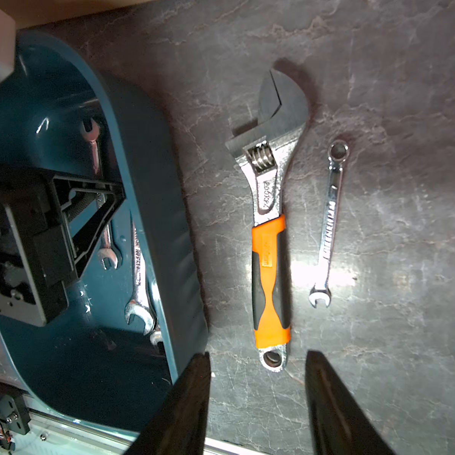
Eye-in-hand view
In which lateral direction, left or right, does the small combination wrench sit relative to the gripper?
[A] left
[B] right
[B]
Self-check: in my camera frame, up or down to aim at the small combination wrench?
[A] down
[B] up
[B]
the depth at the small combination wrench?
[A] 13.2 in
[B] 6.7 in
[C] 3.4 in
[B]
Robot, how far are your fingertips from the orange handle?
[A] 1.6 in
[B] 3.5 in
[B]
